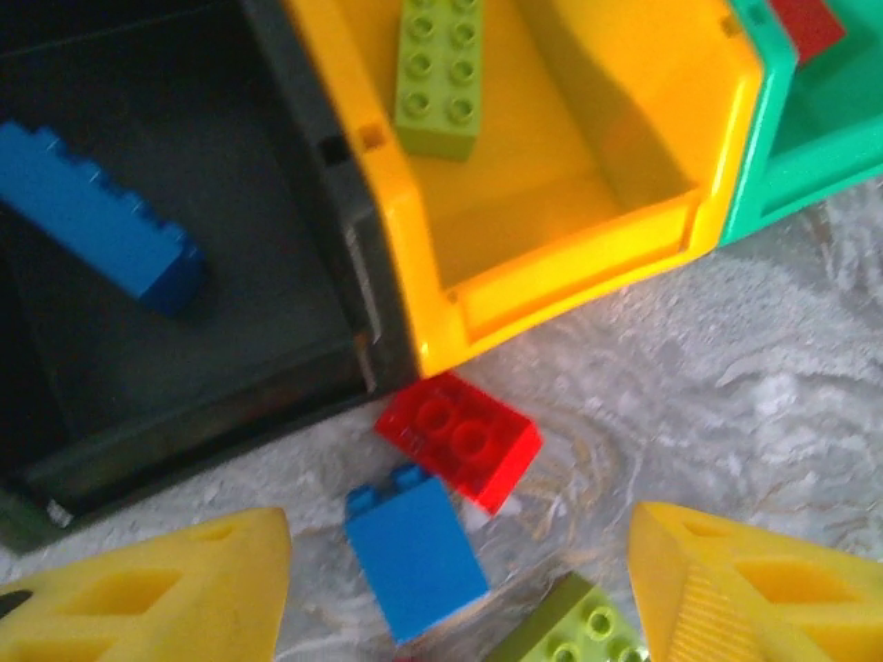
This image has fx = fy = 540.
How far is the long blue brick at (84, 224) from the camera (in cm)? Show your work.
True size ~ 2.5 cm
Edge pixels: (66, 250), (115, 183)
Size in pixels = sqrt((115 - 66)**2 + (250 - 183)**2) = 83 px
Distance from the camera = focal length * true size / size in pixels = 540 * 2.5 / 83 = 16.3 cm
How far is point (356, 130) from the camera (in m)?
0.13
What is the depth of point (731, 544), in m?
0.07
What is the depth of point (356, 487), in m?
0.19
